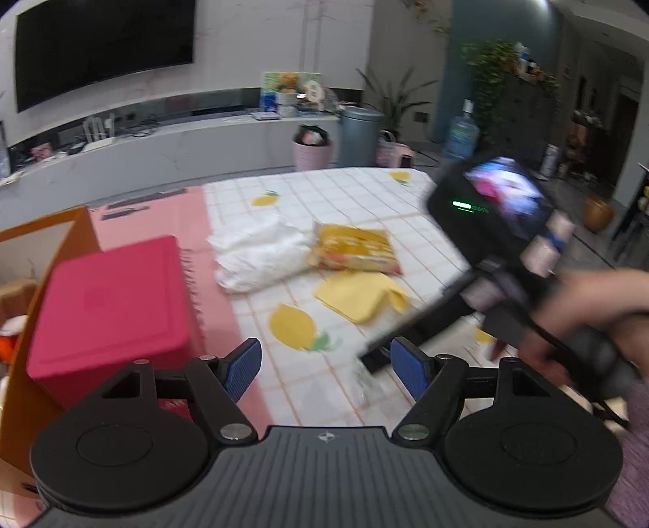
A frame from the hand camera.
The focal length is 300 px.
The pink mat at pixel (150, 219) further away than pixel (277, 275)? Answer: yep
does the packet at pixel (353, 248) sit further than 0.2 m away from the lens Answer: yep
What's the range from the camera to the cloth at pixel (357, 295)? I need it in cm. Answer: approx. 34.5 cm
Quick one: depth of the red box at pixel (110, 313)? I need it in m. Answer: approx. 0.143 m
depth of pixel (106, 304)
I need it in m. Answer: approx. 0.147 m
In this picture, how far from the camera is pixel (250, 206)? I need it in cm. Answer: approx. 49.1 cm
